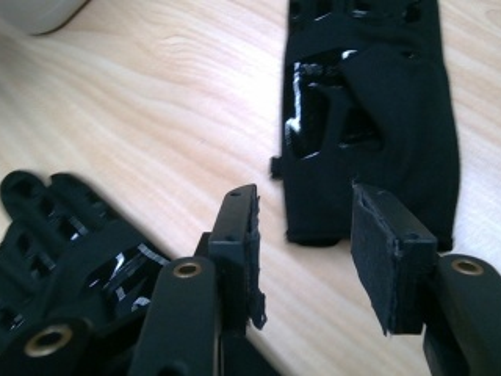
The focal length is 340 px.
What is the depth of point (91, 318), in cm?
16.7
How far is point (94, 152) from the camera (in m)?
0.223
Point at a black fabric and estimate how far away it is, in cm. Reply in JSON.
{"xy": [368, 121], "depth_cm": 19.2}
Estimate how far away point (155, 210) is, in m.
0.203
